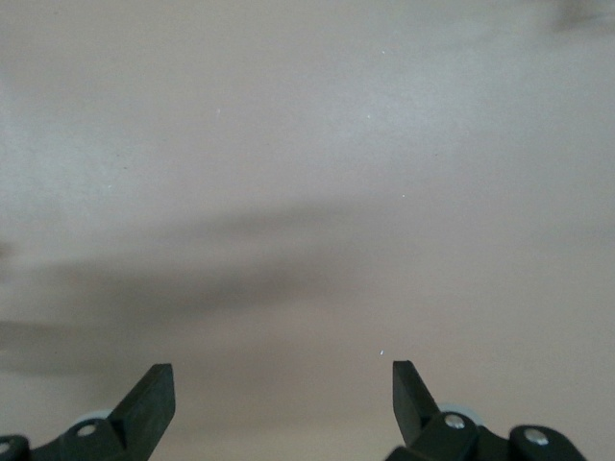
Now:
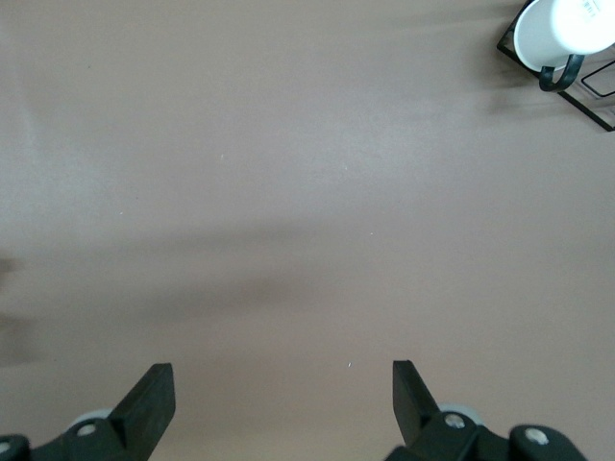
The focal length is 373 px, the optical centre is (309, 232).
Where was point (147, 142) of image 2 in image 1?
[131, 100]
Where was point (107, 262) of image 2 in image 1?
[99, 243]
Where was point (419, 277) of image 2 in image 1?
[464, 246]
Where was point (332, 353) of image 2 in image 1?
[360, 340]
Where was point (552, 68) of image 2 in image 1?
out of view
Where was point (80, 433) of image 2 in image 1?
on the gripper
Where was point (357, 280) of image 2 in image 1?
[388, 253]
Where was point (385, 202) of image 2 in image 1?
[419, 155]
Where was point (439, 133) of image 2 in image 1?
[487, 62]
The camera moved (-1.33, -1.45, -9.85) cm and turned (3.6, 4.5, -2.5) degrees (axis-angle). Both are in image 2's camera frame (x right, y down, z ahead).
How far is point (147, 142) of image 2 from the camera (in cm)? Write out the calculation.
Same point in image 1: (131, 100)
Lens distortion: small
Corrected for the turn = (131, 100) rotated by (-3.6, -4.5, 2.5) degrees = (103, 113)
Parallax in x = 103 - 147 = -44 px
Pixels from centre = 103 - 309 = -206 px
Depth = (focal length * move right - pixels from centre * move ahead) / parallax = (373 * (-1.33) - (-206) * (-9.85)) / (-44) = (-496.09 - 2029.1) / (-44) = -2525.19 / (-44) = 57.4 cm
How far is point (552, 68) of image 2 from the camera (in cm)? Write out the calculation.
Same point in image 1: out of view, so can't triangulate
Depth by eye ~ 47.1 cm
